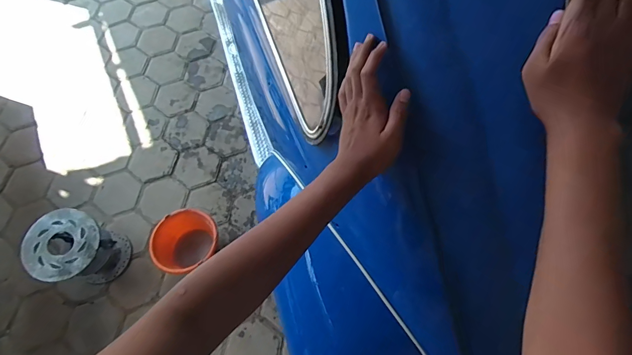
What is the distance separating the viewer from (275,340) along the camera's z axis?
4.402ft

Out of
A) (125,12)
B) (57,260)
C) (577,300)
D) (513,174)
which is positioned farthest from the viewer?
(125,12)

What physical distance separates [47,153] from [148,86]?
54.7 centimetres

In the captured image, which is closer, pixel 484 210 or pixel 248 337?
pixel 484 210

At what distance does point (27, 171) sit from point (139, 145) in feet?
1.662

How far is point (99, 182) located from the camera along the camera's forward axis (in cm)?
162.8

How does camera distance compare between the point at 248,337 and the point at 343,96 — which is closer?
the point at 343,96

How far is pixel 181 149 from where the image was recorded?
1685 millimetres

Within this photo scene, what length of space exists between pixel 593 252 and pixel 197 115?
66.84 inches

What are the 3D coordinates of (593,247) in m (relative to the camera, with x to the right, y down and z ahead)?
(0.212, 0.054, 0.276)

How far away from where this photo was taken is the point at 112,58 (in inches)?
73.65

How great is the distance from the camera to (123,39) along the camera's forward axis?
1.901 meters

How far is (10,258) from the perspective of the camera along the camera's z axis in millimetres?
1528

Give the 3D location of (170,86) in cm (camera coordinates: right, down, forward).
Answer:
(-73.3, -45.8, 181.6)

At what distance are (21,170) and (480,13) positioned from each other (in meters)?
2.001

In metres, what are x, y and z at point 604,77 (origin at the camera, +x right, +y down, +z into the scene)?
(0.256, -0.088, 0.320)

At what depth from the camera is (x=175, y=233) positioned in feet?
4.660

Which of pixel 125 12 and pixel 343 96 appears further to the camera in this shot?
pixel 125 12

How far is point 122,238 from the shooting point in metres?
1.516

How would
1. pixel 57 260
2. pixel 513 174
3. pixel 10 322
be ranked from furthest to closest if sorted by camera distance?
pixel 10 322 > pixel 57 260 > pixel 513 174

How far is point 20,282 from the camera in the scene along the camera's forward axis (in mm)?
1474

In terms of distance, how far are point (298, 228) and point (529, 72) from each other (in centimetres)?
28.0

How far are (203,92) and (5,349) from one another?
133.4 centimetres
